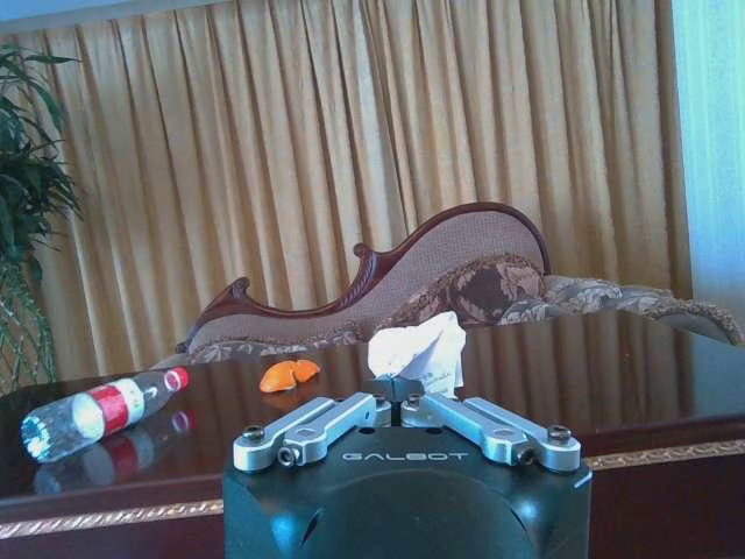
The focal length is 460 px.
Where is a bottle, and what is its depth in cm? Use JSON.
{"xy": [78, 419], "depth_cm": 52.4}
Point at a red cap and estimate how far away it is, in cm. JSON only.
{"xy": [177, 377], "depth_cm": 65.7}
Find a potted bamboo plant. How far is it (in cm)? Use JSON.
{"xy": [37, 191], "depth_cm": 200.3}
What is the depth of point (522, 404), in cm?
50.3
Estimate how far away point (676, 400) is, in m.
0.462
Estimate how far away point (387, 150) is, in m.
2.482
